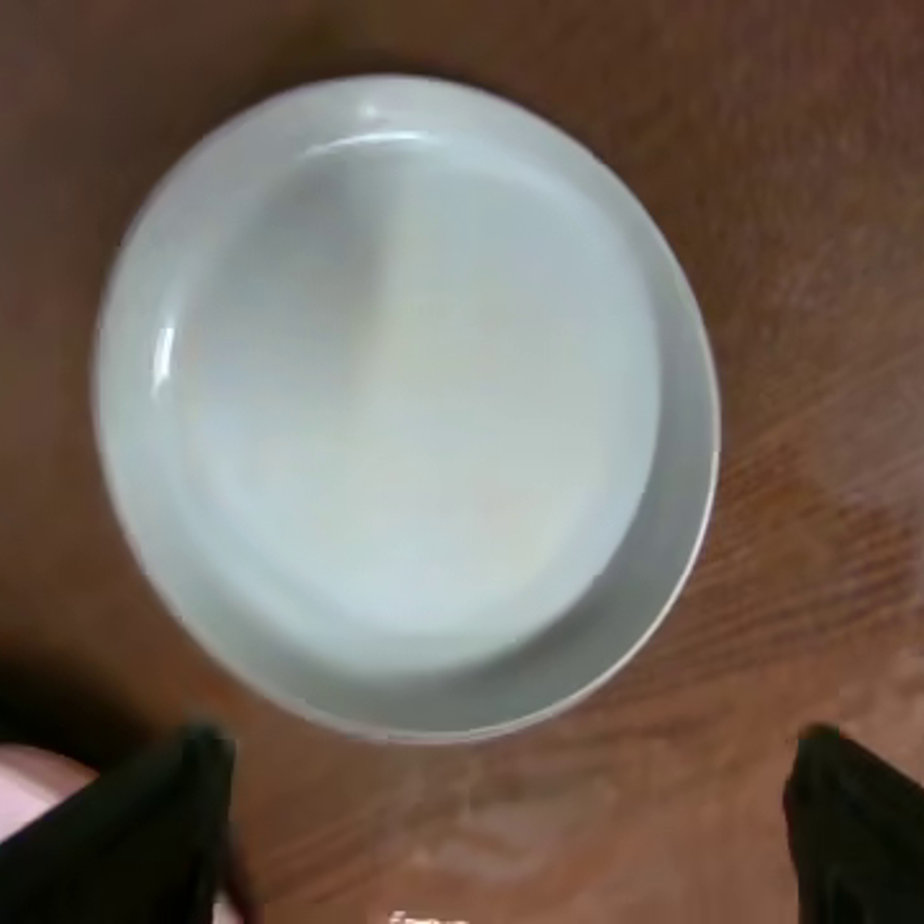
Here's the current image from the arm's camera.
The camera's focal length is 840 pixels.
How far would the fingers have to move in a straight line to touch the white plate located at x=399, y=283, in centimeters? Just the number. 17.7
